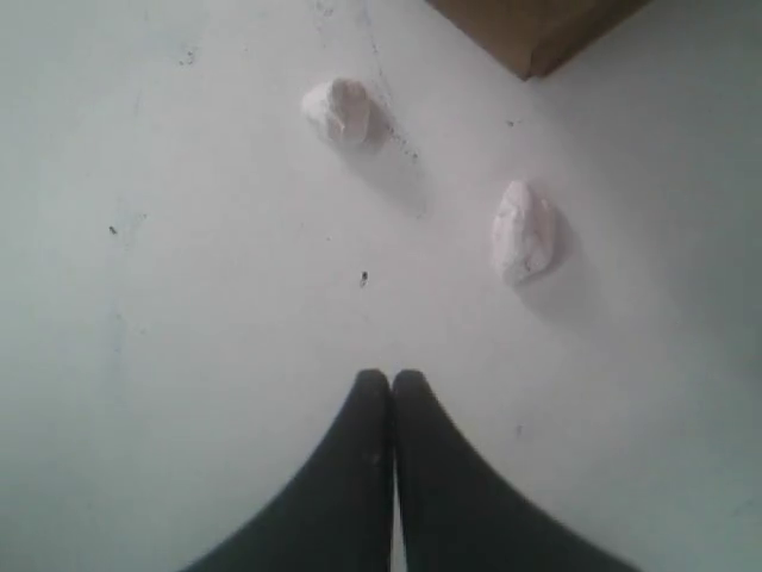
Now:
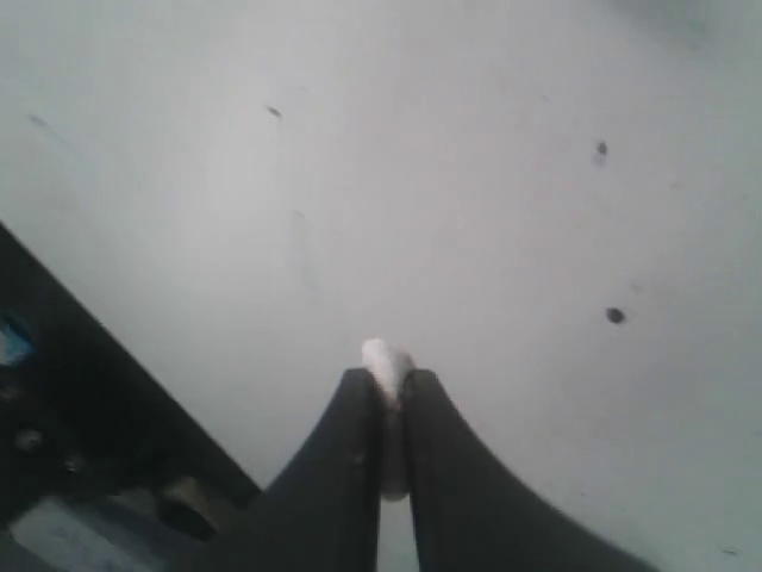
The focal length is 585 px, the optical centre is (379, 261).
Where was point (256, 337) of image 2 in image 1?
[53, 439]
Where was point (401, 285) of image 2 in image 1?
[205, 381]
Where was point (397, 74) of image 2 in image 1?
[211, 211]
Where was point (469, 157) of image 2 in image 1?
[265, 277]
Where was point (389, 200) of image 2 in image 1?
[199, 308]
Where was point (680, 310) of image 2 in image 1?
hidden
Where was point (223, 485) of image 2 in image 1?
out of view
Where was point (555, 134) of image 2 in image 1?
[327, 263]
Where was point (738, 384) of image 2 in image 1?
hidden
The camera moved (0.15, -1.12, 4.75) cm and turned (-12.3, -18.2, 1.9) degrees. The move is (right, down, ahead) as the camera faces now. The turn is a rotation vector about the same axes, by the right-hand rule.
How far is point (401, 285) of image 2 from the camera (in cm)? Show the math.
In image 1: (205, 381)
Lens distortion: small
Corrected for the turn = (205, 381) rotated by (12.3, 18.2, -1.9) degrees = (400, 253)
Shift in y = 253 - 285 = -32 px
Pixels from centre = 253 - 261 = -8 px
Depth = (focal length × move down - pixels from centre × move ahead) / shift = (585 × (-1.12) - (-8) × 4.75) / (-32) = (-655.2 - (-38)) / (-32) = -617.2 / (-32) = 19.3 cm
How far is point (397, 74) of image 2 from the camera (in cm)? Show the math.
In image 1: (211, 211)
Lens distortion: small
Corrected for the turn = (211, 211) rotated by (12.3, 18.2, -1.9) degrees = (395, 86)
Shift in y = 86 - 74 = 12 px
Pixels from centre = 86 - 261 = -175 px
Depth = (focal length × move down - pixels from centre × move ahead) / shift = (585 × (-1.12) - (-175) × 4.75) / 12 = (-655.2 - (-831.25)) / 12 = 176.05 / 12 = 14.7 cm
